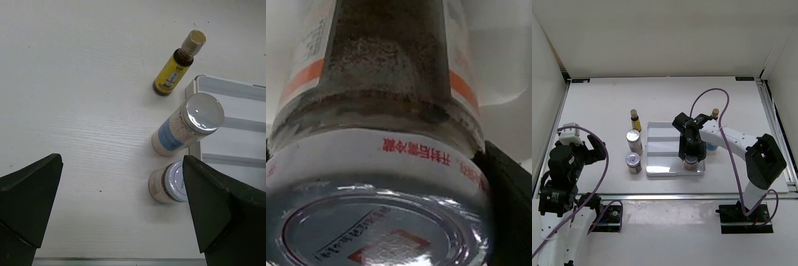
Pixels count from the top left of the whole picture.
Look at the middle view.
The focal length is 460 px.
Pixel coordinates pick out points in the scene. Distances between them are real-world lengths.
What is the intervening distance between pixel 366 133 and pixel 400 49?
3.2cm

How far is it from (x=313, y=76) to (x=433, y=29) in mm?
40

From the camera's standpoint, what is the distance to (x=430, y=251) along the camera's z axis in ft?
0.397

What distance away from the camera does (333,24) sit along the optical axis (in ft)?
0.456

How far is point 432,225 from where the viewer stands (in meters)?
0.112

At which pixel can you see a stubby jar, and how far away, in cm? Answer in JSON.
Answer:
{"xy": [376, 58], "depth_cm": 12.5}

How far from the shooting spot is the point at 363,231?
4.52 inches

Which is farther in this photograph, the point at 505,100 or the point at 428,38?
the point at 505,100

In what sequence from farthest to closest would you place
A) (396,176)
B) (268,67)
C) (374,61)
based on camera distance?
(268,67), (374,61), (396,176)

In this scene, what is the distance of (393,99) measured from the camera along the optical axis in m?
0.116

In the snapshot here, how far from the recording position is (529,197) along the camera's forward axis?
9.8 cm

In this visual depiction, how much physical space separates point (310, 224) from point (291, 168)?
15 mm

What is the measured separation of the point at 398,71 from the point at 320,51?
1.02 inches

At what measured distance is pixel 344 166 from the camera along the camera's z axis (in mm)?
104

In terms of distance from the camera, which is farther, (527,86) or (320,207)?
(527,86)

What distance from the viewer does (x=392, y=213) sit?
109 millimetres

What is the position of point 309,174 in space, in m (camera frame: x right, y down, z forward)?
(-0.020, 0.009, 0.105)

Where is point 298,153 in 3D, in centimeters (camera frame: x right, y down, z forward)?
(-2.4, 0.5, 11.0)
